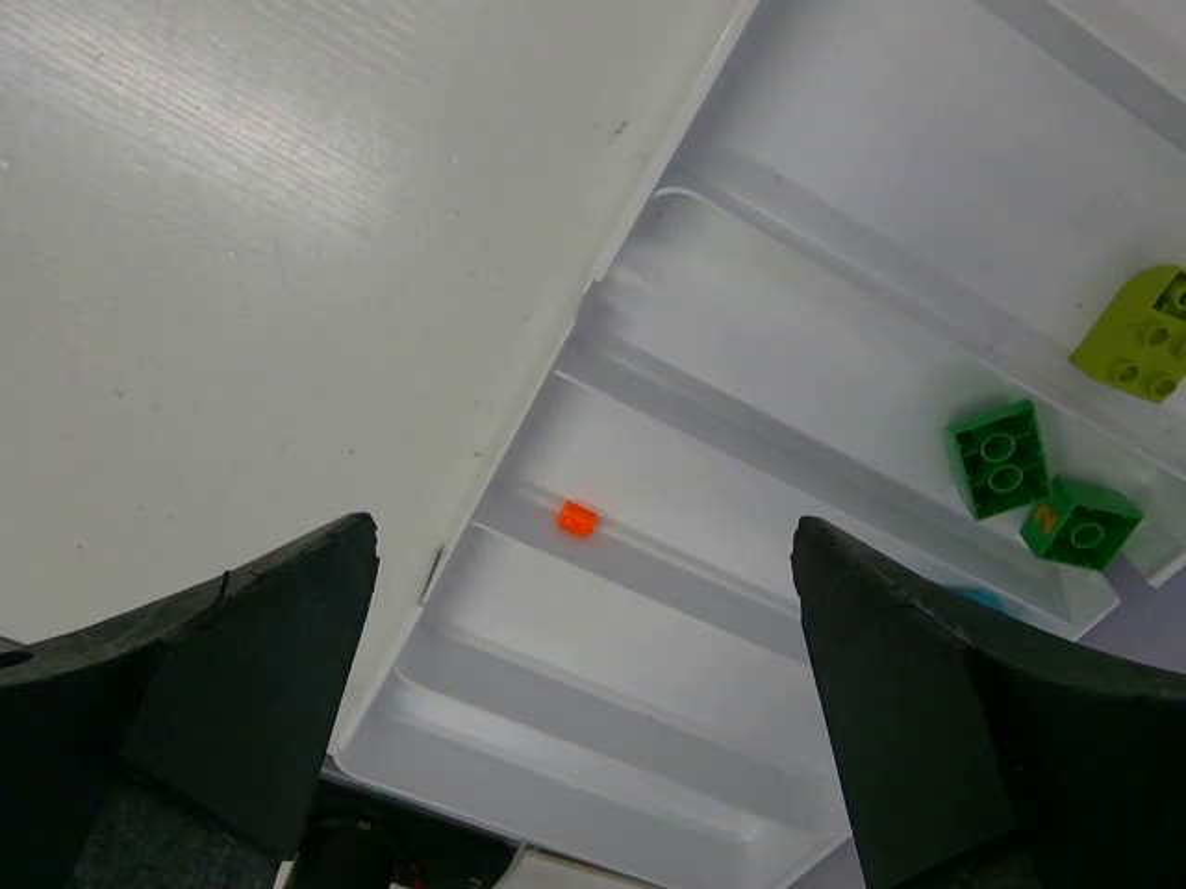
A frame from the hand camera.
Q: camera fixed. does the lime green lego at (x=1135, y=350) move left or right to get centred horizontally?
(a) left
(b) right
A: a
Q: Is the green brick at (x=1085, y=523) narrow enough for a 7.7 cm grip?
(a) No
(b) Yes
A: b
Q: If the camera stays put, does the green brick at (x=1085, y=523) need to go right or left to end up horizontally centred?
(a) right
(b) left
A: b
Q: To place the lime green lego at (x=1135, y=350) at the green brick at (x=1085, y=523), would a person move it down or up in the picture?
(a) down
(b) up
A: a
